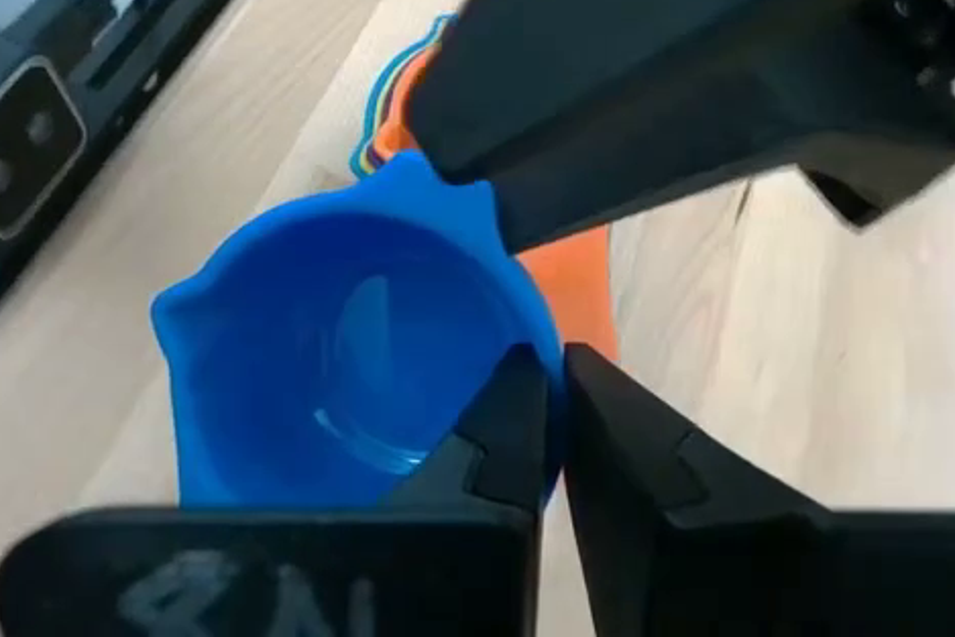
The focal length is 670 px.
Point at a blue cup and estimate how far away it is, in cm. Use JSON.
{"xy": [353, 312], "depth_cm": 12.2}
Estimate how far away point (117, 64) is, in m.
0.23
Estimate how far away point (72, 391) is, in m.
0.20
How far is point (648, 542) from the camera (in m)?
0.06
